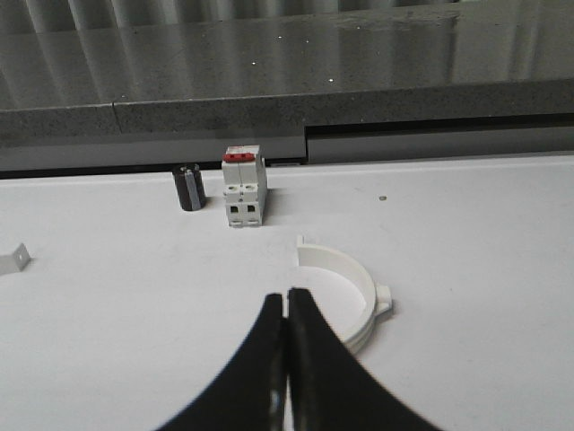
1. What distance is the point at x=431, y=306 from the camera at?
The camera is separated from the point at x=431, y=306 by 34.7 cm.
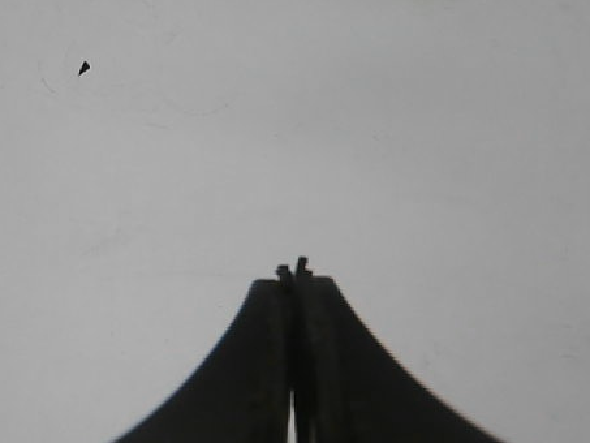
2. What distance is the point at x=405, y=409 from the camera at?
The camera is separated from the point at x=405, y=409 by 7.8 cm.
